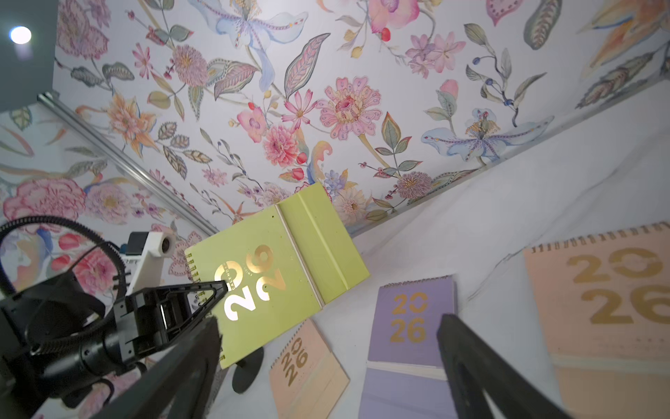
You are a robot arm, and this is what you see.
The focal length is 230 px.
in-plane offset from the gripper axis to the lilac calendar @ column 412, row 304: Right by 15.2 cm and down by 25.5 cm.
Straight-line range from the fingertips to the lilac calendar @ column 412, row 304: 38.0 cm.
